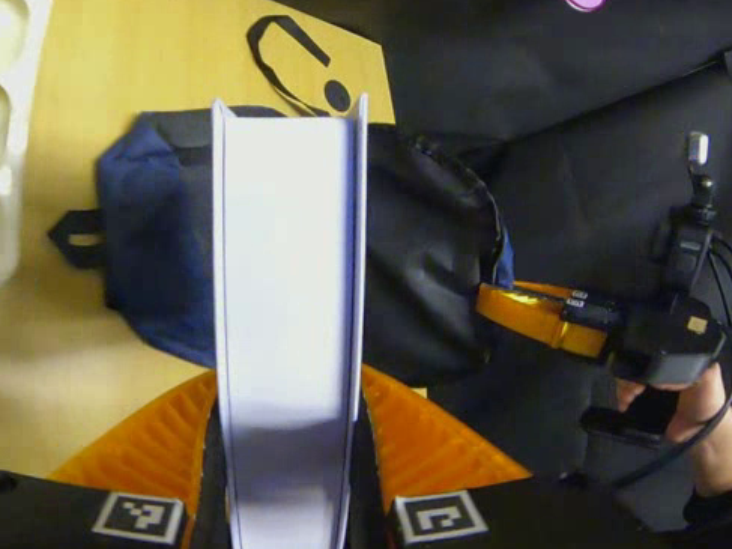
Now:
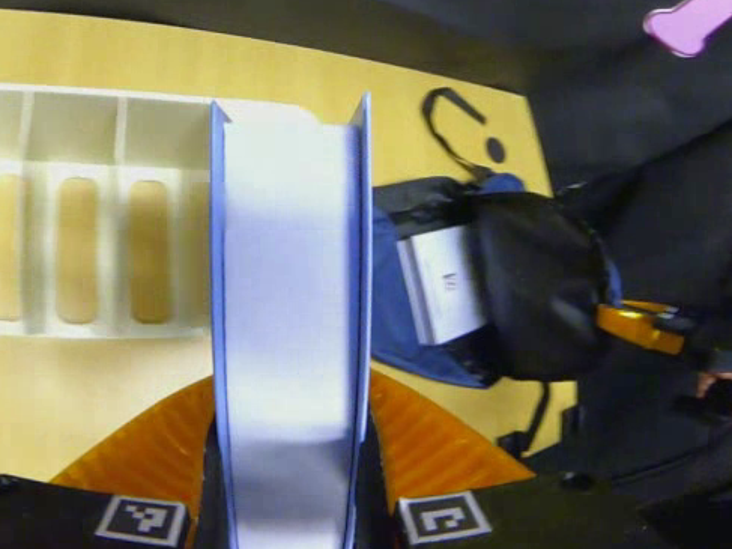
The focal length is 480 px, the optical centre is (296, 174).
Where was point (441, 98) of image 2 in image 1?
[275, 26]
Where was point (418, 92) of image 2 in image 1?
[248, 16]
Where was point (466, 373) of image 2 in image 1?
hidden
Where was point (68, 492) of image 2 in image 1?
on the gripper
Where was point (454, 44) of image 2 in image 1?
out of view
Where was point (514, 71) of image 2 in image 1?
[370, 7]
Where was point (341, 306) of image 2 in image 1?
moved
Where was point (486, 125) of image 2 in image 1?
[328, 66]
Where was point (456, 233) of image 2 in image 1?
hidden
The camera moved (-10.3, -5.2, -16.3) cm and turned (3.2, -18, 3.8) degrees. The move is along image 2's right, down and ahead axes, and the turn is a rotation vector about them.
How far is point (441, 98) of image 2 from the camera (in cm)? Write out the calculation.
In image 1: (275, 26)
Lens distortion: too large to triangulate
Depth by eye ≈ 85.8 cm
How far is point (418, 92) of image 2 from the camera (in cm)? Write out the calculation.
In image 1: (248, 16)
Lens distortion: too large to triangulate
Depth by eye ≈ 84.3 cm
